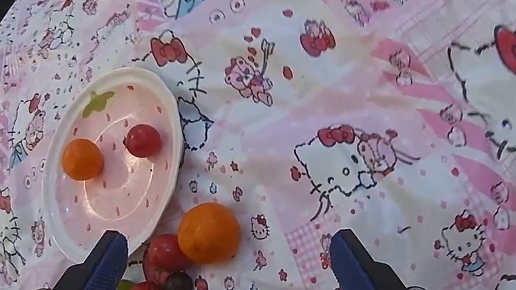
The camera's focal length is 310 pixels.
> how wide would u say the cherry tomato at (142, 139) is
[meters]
approx. 0.033 m
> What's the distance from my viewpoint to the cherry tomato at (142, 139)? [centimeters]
approx. 25.8 cm
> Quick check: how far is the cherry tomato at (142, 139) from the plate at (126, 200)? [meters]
approx. 0.064 m
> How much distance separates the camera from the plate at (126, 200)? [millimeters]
approx. 278 mm
